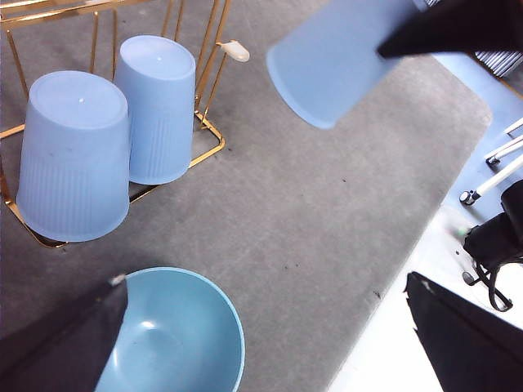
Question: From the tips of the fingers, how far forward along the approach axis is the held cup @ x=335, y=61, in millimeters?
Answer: About 59 millimeters

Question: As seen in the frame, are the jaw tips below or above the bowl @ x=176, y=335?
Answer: Above

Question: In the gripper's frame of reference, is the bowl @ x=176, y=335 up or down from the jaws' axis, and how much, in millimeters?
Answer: 150 millimeters down

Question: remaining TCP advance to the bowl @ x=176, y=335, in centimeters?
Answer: About 14.9 centimeters

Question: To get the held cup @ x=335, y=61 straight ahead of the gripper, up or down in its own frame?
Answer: Up

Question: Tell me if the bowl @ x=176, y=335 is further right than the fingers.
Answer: No

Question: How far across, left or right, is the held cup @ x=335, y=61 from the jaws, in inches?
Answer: 1.1 inches to the right

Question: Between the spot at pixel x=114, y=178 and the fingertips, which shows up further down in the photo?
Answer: The fingertips

